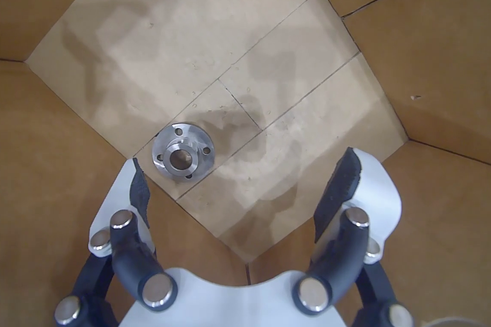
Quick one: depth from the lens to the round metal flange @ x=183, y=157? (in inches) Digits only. 7.5
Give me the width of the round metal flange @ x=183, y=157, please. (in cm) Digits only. 5.7
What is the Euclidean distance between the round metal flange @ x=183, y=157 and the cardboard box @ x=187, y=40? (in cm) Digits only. 10.0
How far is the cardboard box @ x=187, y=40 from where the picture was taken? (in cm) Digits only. 16.2
